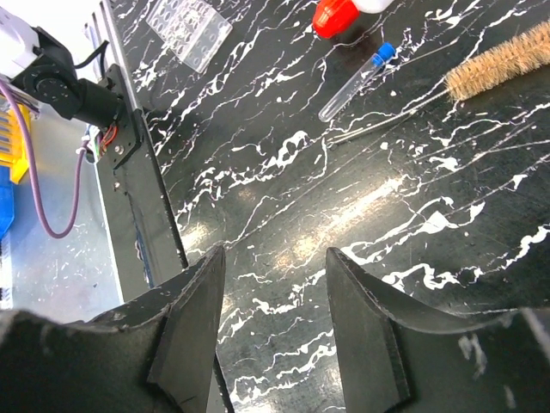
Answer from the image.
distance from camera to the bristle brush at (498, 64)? about 9.3 inches
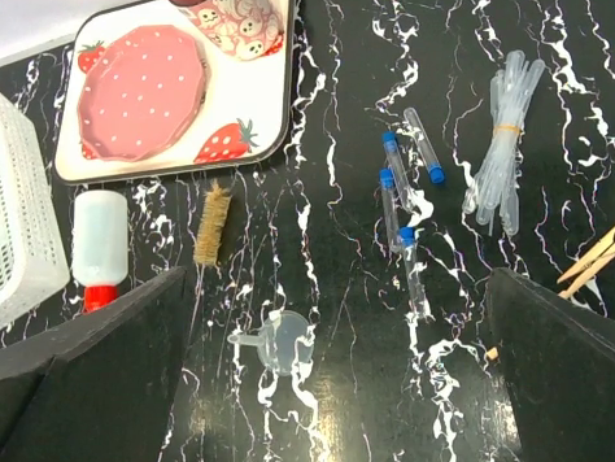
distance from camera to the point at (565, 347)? about 3.7 inches
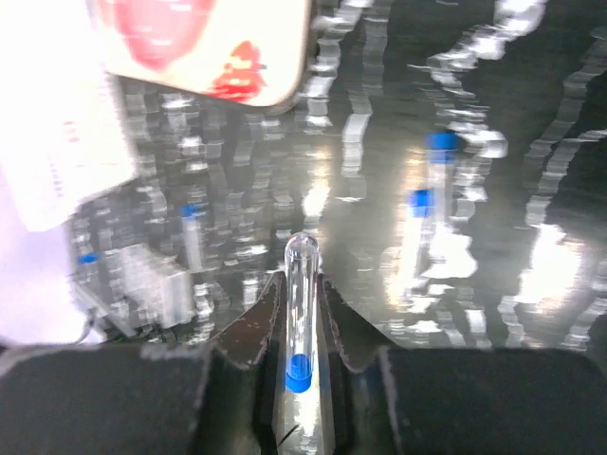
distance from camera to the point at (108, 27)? about 18.2 inches
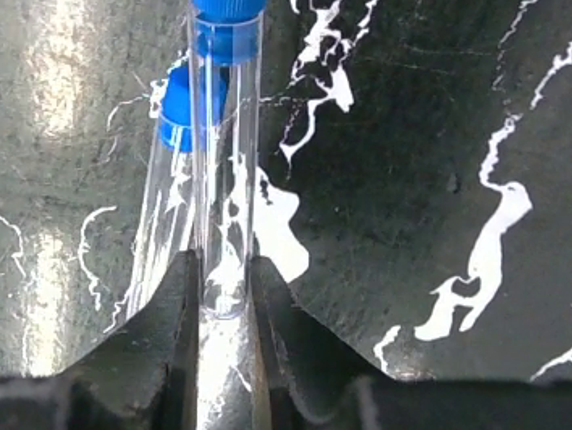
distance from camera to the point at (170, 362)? about 3.3 inches
